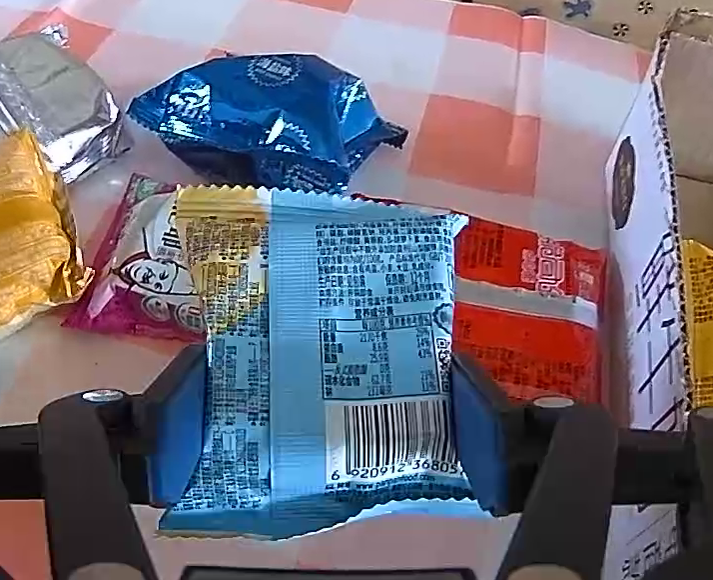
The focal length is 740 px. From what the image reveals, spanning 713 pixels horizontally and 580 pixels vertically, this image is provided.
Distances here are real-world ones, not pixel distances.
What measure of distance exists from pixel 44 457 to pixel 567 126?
30.5 cm

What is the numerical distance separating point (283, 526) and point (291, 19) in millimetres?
306

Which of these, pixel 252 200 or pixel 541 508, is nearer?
pixel 541 508

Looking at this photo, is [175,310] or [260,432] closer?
[260,432]

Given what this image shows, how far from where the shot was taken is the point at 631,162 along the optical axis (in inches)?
10.61

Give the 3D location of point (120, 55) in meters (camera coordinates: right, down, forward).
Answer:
(-0.115, -0.112, 0.336)

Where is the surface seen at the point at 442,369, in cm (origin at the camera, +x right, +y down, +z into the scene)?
(1.6, 1.5, 13.6)

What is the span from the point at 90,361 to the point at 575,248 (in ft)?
0.58

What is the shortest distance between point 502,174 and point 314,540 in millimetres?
174

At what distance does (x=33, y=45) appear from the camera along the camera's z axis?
29.3 centimetres

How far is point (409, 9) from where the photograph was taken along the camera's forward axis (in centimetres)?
38.6

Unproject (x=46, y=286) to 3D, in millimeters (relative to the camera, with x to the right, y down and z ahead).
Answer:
(-100, 1, 225)

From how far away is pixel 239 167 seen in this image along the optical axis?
26.1cm

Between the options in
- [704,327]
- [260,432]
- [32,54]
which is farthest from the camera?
[32,54]

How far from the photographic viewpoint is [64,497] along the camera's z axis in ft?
0.24

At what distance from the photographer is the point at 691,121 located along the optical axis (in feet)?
0.90

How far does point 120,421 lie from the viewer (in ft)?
0.32

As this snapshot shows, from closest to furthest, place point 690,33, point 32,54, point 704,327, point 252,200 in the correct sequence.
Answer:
1. point 252,200
2. point 704,327
3. point 690,33
4. point 32,54

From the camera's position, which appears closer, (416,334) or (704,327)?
(416,334)

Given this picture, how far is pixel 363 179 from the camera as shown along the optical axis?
11.83 inches

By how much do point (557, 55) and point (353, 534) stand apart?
271 millimetres

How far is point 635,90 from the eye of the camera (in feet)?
1.19

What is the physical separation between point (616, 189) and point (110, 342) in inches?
8.02
